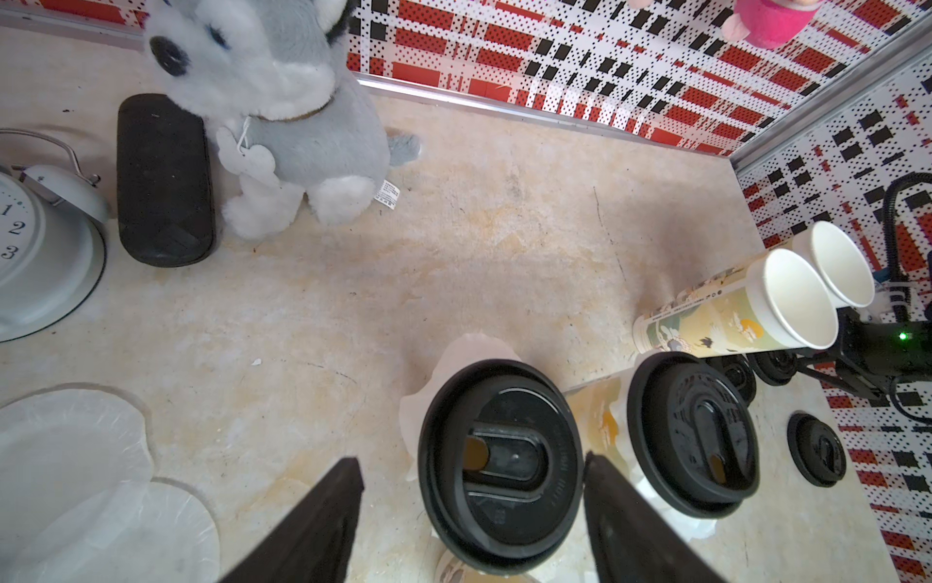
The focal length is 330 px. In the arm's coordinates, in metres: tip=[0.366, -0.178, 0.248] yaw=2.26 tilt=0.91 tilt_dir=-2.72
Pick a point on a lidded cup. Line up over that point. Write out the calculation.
Lidded cup: pixel (530, 403)
Where the gripper would land: (427, 460)
Offset right in the image ≈ 0.048 m
Offset up in the image ≈ 0.023 m
Image right, in the arm's axes = (cos(yaw), sin(yaw)) = (cos(2.26), sin(2.26)) = (-0.636, 0.772)
Image up, in the arm's axes = (-sin(yaw), cos(yaw)) = (-0.772, -0.636)
Move = offset right * image right + offset up * image up = 0.048 * (-0.636, 0.772) + 0.023 * (-0.772, -0.636) = (-0.048, 0.022) m
Goal = tip + move = (0.366, -0.178) + (-0.048, 0.022) = (0.318, -0.156) m
Distance to move = sqrt((-0.048)^2 + 0.022^2) = 0.053 m
Lined up to begin with (within 0.02 m)? 0.053 >= 0.02, so no
